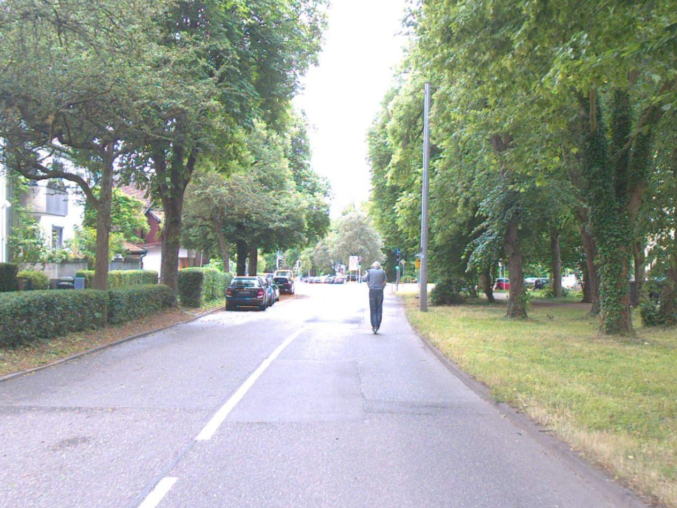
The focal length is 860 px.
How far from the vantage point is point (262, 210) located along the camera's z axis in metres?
49.9

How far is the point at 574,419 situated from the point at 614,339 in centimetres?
1079

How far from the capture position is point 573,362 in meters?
15.3

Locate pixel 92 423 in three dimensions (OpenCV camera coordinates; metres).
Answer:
(-2.55, 1.68, 8.97)

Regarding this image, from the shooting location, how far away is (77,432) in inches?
332

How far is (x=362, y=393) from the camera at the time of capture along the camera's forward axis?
1161cm

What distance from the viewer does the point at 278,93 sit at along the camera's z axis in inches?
1276

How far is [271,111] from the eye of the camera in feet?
115

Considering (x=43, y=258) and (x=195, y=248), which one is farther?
(x=195, y=248)

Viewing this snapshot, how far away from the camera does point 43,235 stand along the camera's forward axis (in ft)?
126

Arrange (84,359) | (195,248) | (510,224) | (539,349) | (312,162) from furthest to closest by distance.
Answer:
(312,162)
(195,248)
(510,224)
(539,349)
(84,359)

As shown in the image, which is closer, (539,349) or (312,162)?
(539,349)

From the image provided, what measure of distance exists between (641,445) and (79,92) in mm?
13834

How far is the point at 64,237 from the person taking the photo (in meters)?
41.9

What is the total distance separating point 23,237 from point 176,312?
9.86 metres

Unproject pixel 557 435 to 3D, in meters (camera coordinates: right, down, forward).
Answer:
(2.08, 1.64, 8.15)

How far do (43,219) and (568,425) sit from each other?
3389 cm

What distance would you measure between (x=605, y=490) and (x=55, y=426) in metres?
5.45

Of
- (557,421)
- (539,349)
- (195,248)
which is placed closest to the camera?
(557,421)

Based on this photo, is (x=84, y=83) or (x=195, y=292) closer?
(x=84, y=83)

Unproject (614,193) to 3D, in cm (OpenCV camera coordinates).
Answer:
(623, -130, 1947)

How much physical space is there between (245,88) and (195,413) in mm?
21325

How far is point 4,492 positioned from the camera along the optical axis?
608cm
